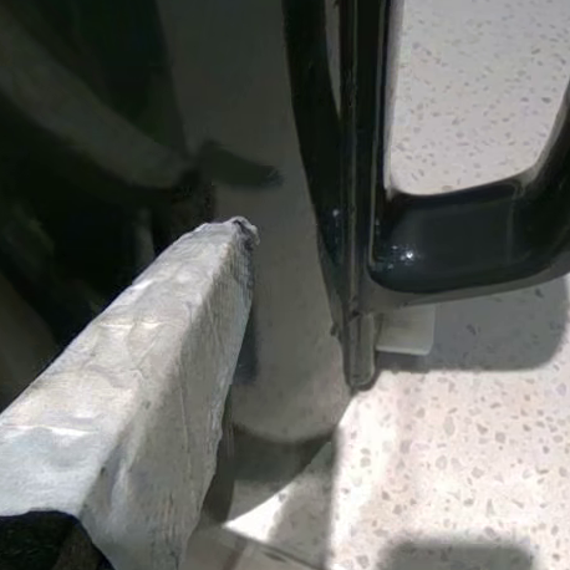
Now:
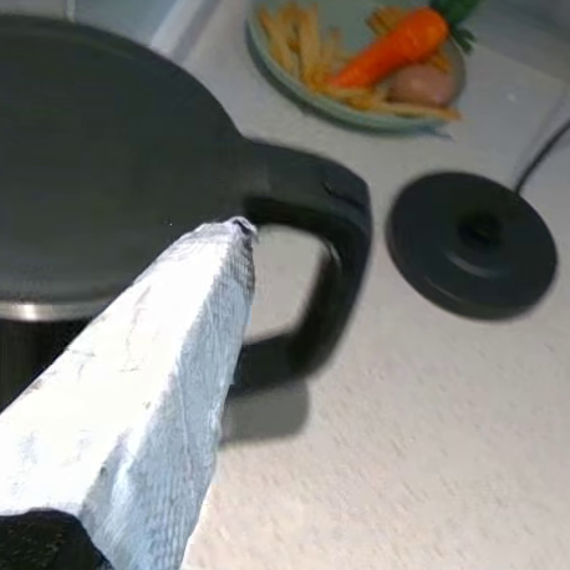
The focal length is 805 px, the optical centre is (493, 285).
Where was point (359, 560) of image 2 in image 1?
out of view
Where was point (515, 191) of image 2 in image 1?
out of view
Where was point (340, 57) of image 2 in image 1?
out of view
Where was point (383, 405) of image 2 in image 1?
out of view
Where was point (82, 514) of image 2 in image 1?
on the gripper
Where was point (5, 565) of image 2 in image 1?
on the gripper
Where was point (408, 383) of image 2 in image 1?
out of view
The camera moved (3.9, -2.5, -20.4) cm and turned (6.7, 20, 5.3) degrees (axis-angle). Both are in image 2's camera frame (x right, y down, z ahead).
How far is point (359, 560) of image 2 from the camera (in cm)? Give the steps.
Same point in image 1: out of view, so can't triangulate
Depth ≈ 45.7 cm
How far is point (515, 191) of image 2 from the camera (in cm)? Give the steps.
Same point in image 1: out of view, so can't triangulate
Depth ≈ 70.9 cm
